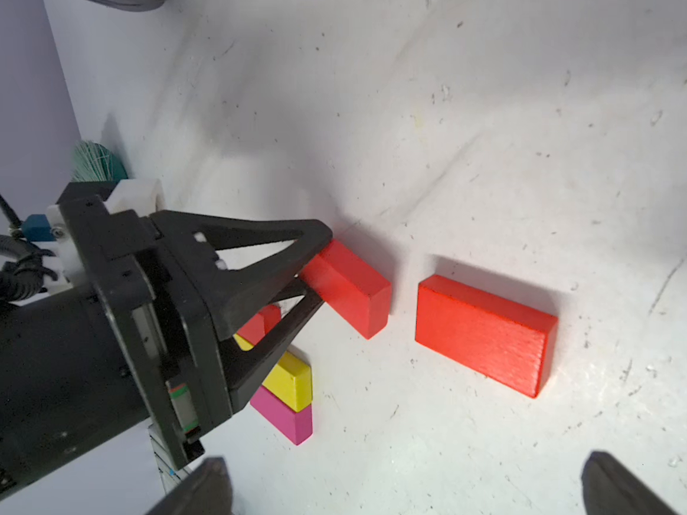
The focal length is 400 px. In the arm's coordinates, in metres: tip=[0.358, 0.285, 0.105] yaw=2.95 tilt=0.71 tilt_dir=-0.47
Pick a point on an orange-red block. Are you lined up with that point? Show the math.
Orange-red block: at (483, 324)
Spot straight below the gripper: (530, 350)
Error right in the image ≈ -0.019 m
Error up in the image ≈ 0.004 m
Image right, in the arm's axes = (cos(yaw), sin(yaw)) = (cos(2.95), sin(2.95)) = (-0.982, 0.190)
Image up, in the arm's axes = (-sin(yaw), cos(yaw)) = (-0.190, -0.982)
Move = error right * image right + error up * image up = -0.019 * (-0.982, 0.190) + 0.004 * (-0.190, -0.982) = (0.018, -0.008) m
Goal = tip + move = (0.358, 0.285) + (0.018, -0.008) = (0.376, 0.277) m
Distance to move = sqrt(0.018^2 + (-0.008)^2) = 0.01970 m
Lined up (within 0.02 m)? 0.01970 < 0.02, so yes
